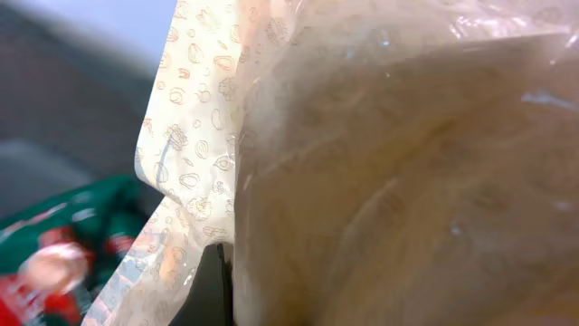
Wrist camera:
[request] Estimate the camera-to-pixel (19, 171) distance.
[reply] 353 millimetres
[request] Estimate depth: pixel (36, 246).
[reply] 318 millimetres
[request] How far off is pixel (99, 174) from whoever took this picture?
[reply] 379 millimetres
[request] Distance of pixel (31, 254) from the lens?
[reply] 314 millimetres
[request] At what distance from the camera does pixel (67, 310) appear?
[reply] 303 millimetres
